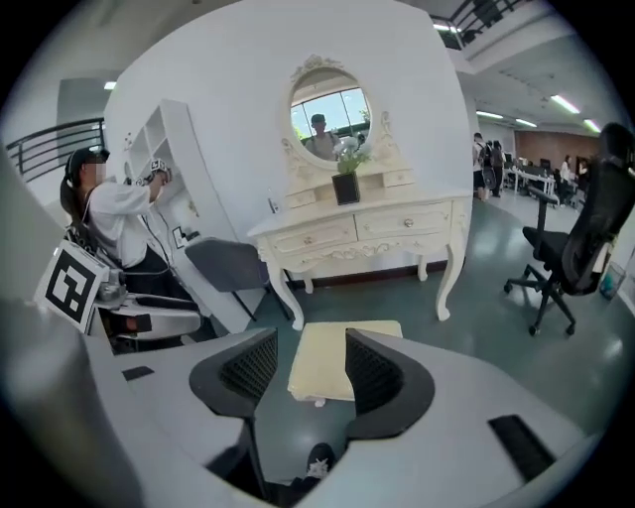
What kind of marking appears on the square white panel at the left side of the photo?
A black-and-white square fiducial pattern

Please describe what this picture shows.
A wide-angle view shows a cream-coloured vanity with an oval mirror and a small potted plant against a white wall, with a person wearing a cap on the left, a black office chair on the right, and gripper jaws in the foreground.

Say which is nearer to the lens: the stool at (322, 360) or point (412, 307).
stool at (322, 360)

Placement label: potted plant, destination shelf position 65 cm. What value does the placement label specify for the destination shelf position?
The placement label specifies a shelf position of 65 cm.

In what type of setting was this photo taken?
The photo was taken in an indoor, office-like space with a smooth, dark greenish floor.

